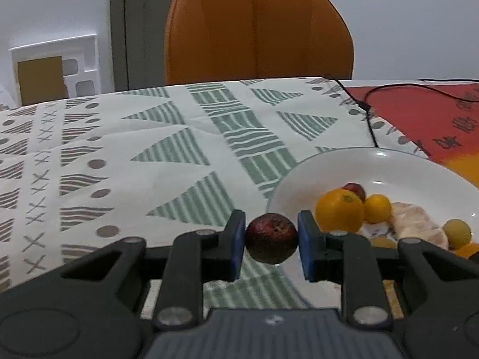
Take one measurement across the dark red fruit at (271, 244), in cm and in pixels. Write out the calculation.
Physical span ≈ 2.1 cm
Endpoints: (271, 212), (271, 264)
Span in pixels = 264 − 212 = 52 px
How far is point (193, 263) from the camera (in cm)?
8.2
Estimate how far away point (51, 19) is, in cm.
123.1
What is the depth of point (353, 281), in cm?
7.4
